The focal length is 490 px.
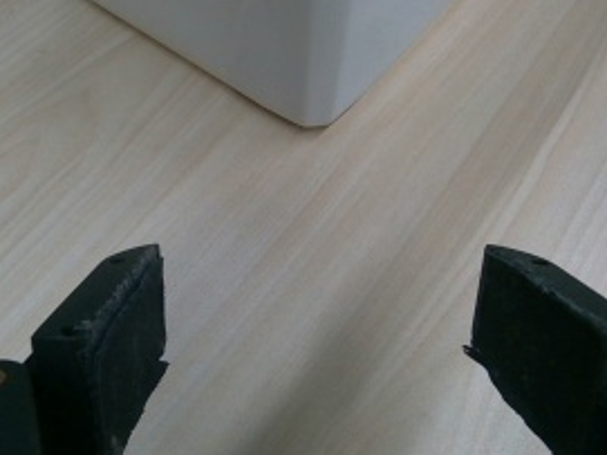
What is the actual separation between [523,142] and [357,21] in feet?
0.301

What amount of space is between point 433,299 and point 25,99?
0.186m

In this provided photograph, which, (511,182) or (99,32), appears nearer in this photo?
(511,182)

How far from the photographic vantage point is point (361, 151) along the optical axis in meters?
0.197

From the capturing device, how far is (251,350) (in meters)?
0.162

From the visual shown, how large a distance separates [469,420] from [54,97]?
0.204 metres

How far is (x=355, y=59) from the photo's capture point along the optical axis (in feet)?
0.561

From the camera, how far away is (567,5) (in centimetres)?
23.6

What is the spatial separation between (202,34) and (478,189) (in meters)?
0.122

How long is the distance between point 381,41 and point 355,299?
0.311 feet

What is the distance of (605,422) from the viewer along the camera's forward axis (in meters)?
0.072

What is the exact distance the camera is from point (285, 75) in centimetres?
17.4

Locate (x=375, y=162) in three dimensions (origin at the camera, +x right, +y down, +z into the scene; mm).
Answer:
(28, -26, 195)

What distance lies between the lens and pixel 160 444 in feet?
0.485

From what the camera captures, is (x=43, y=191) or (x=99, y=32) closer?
(x=43, y=191)

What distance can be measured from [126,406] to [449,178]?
5.99 inches

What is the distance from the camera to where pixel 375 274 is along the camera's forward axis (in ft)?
0.574

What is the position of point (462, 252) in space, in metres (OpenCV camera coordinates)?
(0.058, 0.009, 0.180)

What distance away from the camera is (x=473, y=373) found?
0.162 meters

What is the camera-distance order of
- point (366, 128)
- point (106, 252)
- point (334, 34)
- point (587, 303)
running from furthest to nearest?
point (366, 128), point (106, 252), point (334, 34), point (587, 303)

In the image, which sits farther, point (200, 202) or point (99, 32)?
point (99, 32)

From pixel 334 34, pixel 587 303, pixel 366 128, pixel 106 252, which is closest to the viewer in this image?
pixel 587 303

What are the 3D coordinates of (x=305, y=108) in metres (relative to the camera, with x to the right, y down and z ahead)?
(0.001, -0.044, 0.184)
